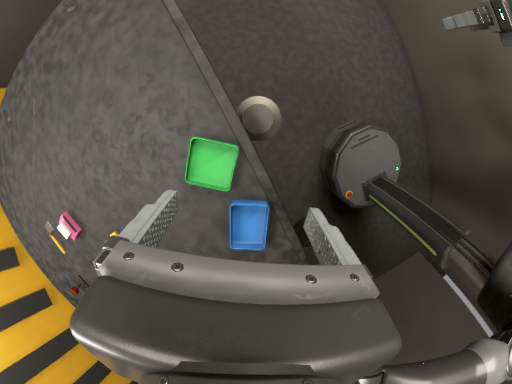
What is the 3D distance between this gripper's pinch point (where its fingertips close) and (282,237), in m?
0.38

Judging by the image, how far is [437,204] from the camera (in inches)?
52.13

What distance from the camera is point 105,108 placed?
1.183ft

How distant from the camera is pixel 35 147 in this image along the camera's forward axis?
365 millimetres

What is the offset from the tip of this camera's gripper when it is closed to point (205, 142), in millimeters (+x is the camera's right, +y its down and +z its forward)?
(-98, -122, 248)

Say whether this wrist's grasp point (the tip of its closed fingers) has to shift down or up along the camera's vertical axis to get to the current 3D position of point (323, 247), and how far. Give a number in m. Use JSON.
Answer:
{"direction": "down", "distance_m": 0.023}

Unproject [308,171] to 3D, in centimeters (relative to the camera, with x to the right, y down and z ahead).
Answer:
(34.5, -13.5, 126.7)

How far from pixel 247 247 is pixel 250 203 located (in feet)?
0.42

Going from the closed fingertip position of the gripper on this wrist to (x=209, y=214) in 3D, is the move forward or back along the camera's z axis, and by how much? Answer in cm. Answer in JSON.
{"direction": "forward", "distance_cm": 31.8}

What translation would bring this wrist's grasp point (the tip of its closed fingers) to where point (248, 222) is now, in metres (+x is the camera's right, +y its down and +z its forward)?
(-0.008, 0.061, 0.328)

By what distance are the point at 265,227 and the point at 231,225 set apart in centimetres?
8.5

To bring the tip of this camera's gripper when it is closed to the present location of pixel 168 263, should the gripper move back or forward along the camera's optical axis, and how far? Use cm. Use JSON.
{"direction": "back", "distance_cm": 9.8}

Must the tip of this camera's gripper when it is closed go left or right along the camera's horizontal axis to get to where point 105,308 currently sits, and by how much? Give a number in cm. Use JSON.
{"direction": "left", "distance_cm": 3.3}

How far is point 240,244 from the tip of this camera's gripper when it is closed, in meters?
0.37

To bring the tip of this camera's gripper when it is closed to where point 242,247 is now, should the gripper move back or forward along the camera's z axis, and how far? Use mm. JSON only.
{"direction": "forward", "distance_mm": 333}

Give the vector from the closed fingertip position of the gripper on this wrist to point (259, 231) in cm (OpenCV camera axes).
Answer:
(2.0, 8.7, 33.9)

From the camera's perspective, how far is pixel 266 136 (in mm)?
462

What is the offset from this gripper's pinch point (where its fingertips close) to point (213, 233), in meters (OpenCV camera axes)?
(-0.100, 0.094, 0.341)

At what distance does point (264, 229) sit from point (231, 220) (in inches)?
3.41

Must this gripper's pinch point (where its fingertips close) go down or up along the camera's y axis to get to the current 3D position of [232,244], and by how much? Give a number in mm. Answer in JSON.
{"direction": "down", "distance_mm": 122}
